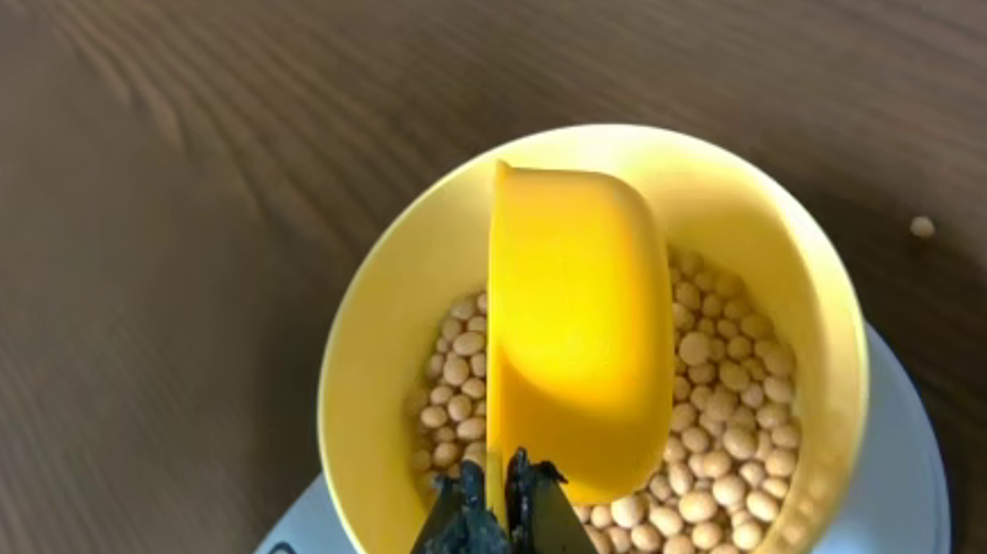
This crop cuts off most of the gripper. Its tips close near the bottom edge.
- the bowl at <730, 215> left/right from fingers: 57 mm to the right
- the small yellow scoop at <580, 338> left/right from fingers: 15 mm to the right
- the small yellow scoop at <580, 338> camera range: 112 mm
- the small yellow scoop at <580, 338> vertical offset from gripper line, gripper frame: 16 mm up
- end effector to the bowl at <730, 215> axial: 89 mm
